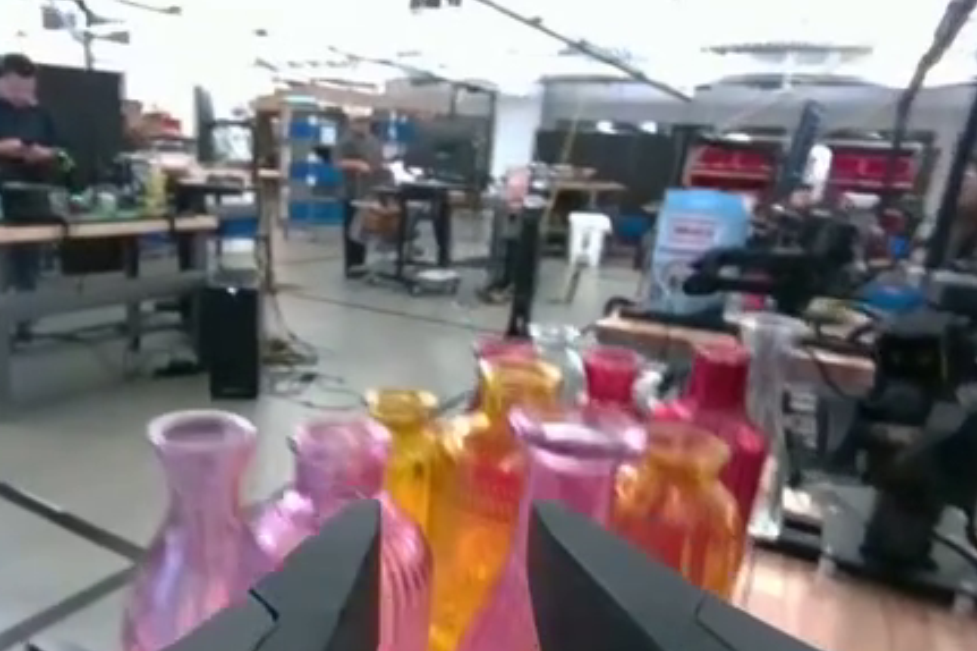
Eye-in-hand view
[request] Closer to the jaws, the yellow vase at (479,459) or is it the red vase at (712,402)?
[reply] The yellow vase is nearest.
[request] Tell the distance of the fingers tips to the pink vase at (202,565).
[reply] It's 6.4 inches.
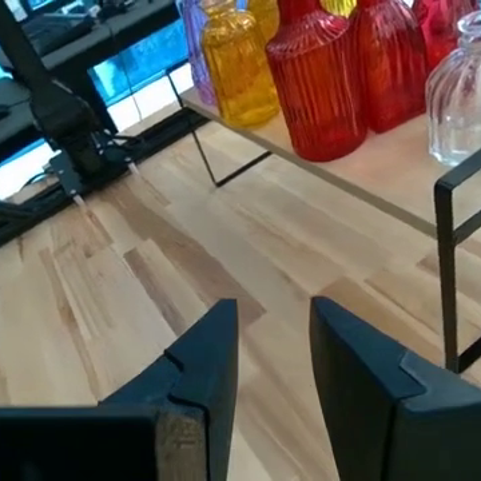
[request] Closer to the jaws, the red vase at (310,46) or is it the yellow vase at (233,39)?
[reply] The red vase is nearest.
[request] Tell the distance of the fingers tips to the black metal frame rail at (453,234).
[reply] It's 6.9 inches.
